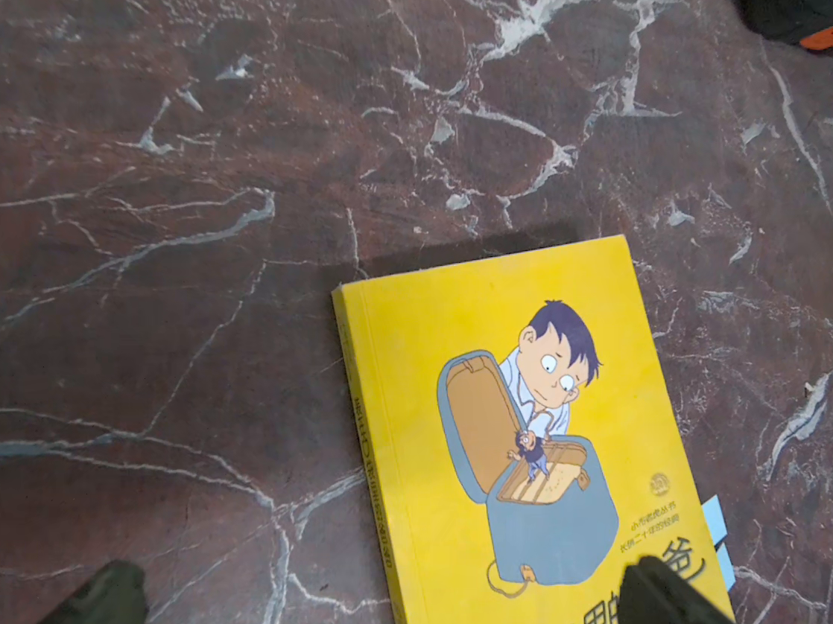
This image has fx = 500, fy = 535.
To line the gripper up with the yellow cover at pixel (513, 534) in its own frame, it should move 2.1 inches to the right and 3.1 inches down.
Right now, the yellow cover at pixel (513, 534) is 4.7 inches from the gripper tips.
